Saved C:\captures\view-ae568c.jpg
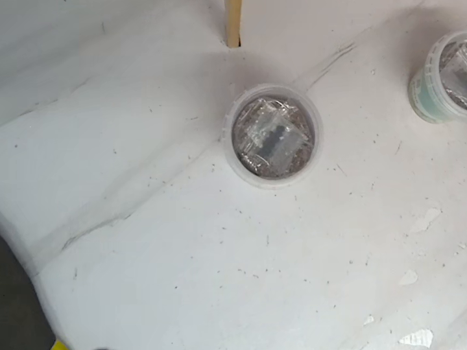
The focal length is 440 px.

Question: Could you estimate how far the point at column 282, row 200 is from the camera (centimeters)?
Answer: 36.1

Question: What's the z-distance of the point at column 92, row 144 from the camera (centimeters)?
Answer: 36.3

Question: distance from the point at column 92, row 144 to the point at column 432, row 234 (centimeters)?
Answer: 28.3

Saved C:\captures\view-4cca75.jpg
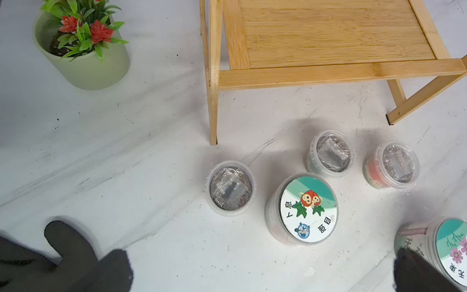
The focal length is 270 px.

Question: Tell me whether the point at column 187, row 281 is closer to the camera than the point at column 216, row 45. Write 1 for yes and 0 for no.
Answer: 0

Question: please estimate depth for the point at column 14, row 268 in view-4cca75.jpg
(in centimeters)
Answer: 37.5

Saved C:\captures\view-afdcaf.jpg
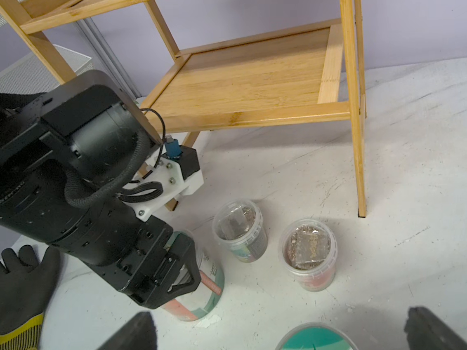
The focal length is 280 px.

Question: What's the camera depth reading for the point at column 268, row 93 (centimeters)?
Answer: 35.1

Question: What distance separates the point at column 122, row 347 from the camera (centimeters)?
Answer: 8.5

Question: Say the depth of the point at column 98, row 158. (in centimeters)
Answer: 21.3

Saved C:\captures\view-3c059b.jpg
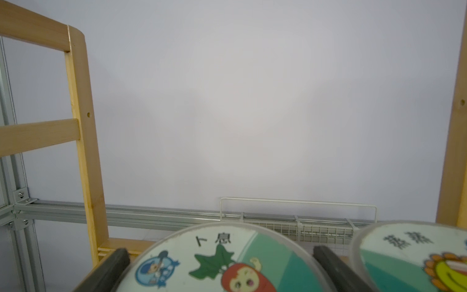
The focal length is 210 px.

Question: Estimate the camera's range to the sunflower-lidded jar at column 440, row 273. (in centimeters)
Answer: 8.4

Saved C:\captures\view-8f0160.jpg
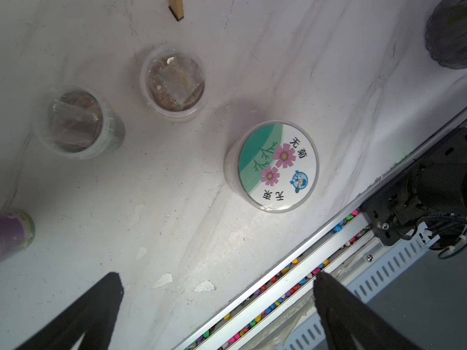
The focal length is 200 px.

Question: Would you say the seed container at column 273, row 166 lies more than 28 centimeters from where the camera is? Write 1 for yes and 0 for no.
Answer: 0

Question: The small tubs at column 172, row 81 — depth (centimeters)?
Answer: 19.6

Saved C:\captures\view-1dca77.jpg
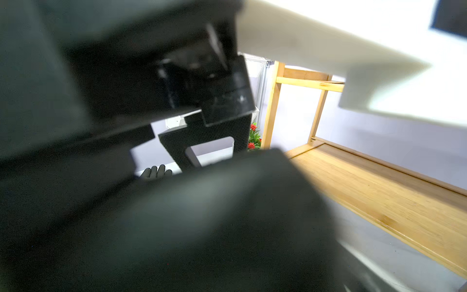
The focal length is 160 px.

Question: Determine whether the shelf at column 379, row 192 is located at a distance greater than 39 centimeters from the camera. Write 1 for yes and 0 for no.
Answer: 0

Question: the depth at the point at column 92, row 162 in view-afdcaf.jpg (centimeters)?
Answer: 21.2

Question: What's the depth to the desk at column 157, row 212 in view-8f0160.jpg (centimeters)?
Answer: 25.6

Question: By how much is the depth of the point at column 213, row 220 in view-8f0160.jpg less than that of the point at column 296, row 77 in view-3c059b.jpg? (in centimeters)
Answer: 8.6

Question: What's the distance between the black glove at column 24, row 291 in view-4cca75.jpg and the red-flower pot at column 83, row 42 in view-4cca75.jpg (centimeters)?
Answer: 28.4

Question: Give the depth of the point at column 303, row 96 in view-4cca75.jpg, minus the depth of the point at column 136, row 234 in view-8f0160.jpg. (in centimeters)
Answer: 24.1

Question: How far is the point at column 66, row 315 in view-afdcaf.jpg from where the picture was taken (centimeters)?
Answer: 48.2

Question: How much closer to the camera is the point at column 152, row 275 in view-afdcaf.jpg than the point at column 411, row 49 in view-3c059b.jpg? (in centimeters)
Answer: 5.1

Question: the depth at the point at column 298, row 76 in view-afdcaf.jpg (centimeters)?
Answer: 35.2

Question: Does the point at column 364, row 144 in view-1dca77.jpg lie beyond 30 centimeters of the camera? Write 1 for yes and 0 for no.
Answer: 1

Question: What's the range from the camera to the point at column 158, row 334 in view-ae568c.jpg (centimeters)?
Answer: 35.5

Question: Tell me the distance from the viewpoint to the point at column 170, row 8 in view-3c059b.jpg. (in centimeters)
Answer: 35.4

